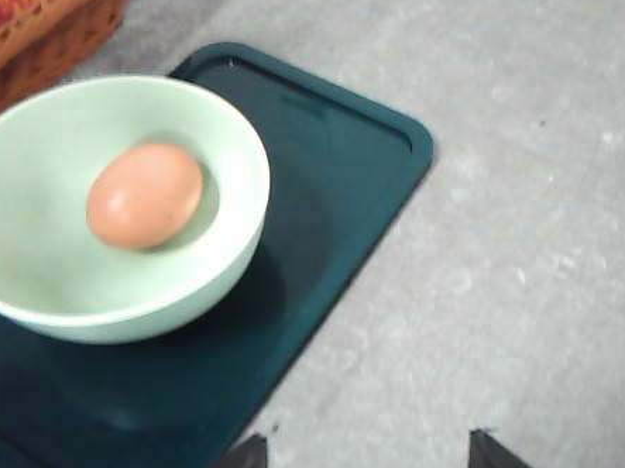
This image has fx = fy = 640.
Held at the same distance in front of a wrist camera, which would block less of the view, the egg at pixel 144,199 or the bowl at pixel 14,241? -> The egg
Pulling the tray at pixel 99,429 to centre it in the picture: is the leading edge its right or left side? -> Right
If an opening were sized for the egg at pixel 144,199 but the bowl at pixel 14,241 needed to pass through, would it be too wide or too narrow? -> Too narrow
